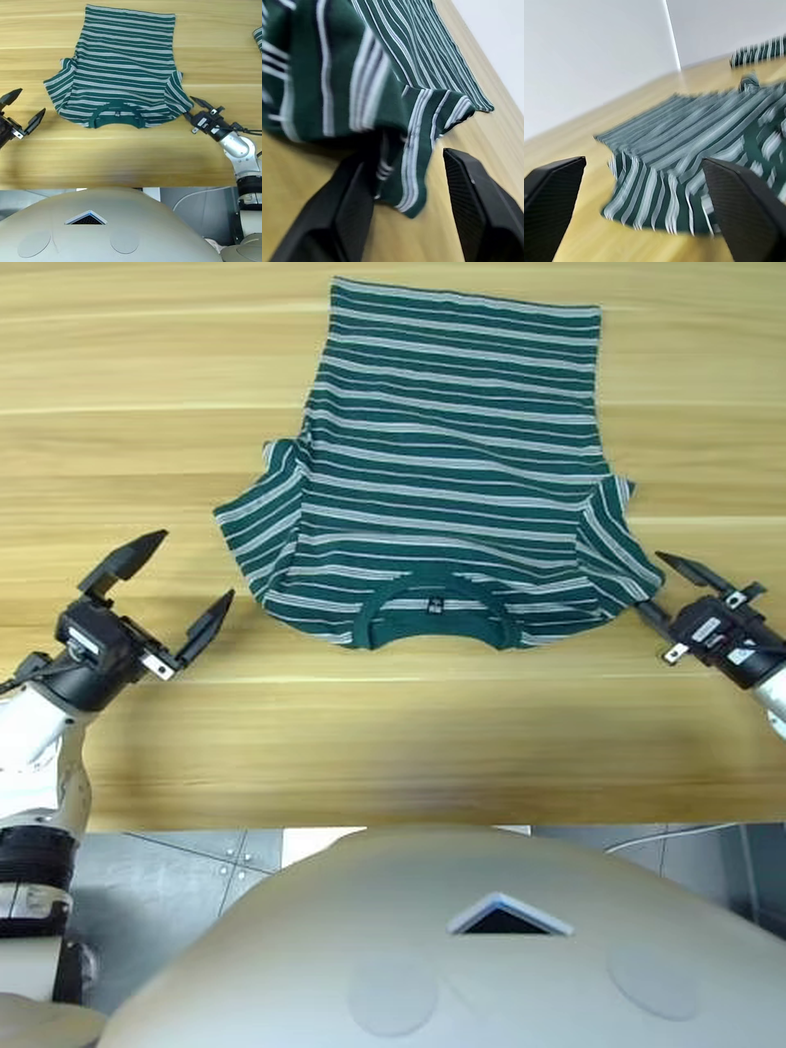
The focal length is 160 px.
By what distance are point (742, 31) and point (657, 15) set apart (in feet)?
1.383

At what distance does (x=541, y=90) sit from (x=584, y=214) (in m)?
0.593

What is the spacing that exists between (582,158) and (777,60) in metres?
0.687

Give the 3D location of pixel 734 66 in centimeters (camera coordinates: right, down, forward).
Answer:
(28.8, -23.5, 65.3)

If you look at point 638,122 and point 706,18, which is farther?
point 706,18

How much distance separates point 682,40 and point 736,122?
866 millimetres

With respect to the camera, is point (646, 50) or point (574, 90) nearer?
point (574, 90)

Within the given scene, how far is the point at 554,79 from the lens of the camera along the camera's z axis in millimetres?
626

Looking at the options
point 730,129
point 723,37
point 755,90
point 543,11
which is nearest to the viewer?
point 730,129

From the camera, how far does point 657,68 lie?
0.952 metres

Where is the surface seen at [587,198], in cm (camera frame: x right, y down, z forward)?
(-9.4, 9.3, 21.8)

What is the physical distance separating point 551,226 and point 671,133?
0.272 m

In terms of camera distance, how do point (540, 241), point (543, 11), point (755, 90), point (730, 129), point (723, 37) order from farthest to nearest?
point (723, 37) > point (543, 11) > point (755, 90) > point (730, 129) > point (540, 241)

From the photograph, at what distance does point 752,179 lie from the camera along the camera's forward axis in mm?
67

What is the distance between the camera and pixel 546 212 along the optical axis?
2.29 inches

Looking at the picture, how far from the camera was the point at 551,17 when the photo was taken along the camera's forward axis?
0.597 meters

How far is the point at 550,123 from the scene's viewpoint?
0.637 meters

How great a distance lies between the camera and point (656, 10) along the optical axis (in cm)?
89.8

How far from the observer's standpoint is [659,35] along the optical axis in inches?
36.75

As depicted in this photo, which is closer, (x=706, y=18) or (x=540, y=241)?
(x=540, y=241)

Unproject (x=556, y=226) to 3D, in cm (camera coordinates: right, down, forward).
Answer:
(-4.2, 4.1, 6.5)

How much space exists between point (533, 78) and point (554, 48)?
137mm

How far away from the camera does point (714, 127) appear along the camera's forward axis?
0.959ft
